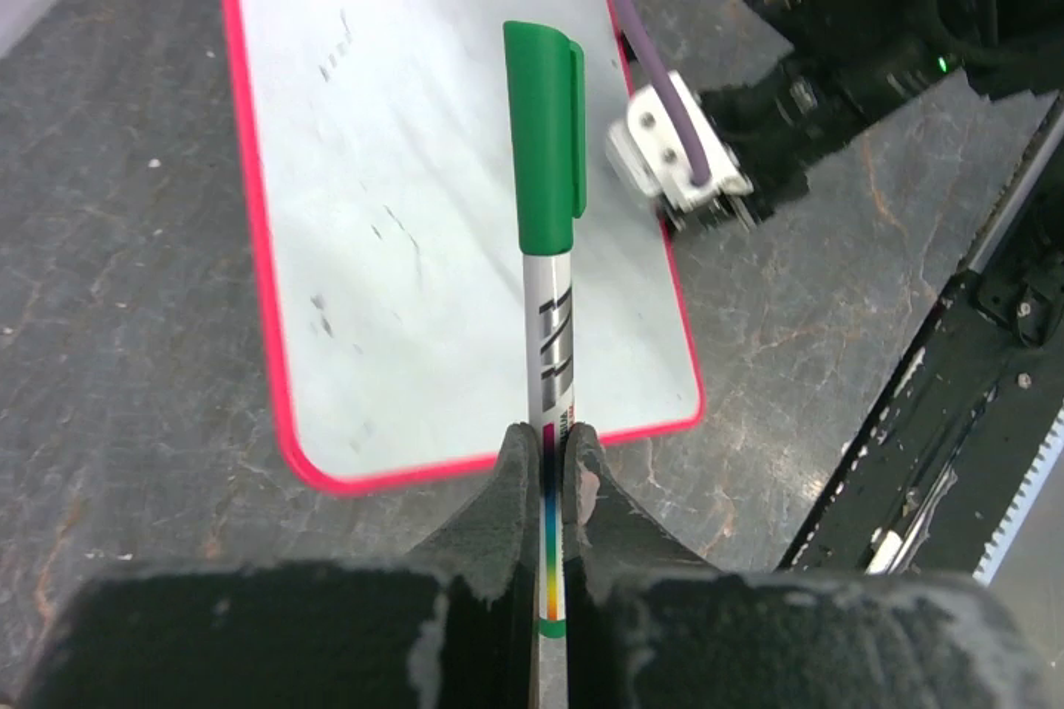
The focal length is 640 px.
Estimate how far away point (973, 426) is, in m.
0.475
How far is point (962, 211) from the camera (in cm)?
50.8
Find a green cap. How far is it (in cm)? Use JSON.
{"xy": [541, 52], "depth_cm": 11.2}
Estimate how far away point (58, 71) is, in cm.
48.8
